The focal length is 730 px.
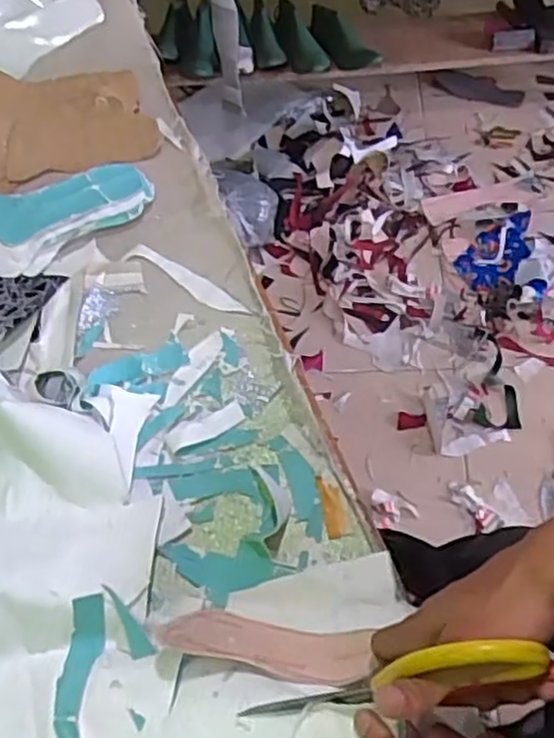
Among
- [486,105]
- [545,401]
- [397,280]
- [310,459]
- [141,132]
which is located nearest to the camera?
[310,459]

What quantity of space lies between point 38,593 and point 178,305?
0.955 ft

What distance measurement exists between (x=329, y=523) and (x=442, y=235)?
1189mm

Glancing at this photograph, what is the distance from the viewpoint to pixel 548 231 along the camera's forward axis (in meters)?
1.655

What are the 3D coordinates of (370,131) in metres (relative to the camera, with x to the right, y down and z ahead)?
(0.238, -0.605, 1.824)

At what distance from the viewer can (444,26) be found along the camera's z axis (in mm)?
1644

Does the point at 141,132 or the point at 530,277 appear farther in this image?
the point at 530,277

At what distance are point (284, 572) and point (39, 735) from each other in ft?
0.682

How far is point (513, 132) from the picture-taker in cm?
179.6

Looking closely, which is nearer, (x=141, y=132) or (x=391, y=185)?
(x=141, y=132)

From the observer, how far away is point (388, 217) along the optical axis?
5.519 feet

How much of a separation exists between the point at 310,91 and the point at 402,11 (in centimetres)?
31.8

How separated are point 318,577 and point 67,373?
0.917 feet

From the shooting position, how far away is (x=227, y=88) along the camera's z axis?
57.44 inches

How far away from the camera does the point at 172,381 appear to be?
2.226ft

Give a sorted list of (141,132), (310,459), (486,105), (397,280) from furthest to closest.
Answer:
(486,105)
(397,280)
(141,132)
(310,459)

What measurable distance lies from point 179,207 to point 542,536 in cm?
52.0

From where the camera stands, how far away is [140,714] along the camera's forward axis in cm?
53.6

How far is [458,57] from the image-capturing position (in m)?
1.632

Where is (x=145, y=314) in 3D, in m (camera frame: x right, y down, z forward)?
(-0.128, -0.053, 0.719)

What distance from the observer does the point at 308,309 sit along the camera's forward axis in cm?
158.8

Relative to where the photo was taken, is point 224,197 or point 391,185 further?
point 391,185

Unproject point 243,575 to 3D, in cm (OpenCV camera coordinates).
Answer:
(-2.7, 16.5, 59.5)
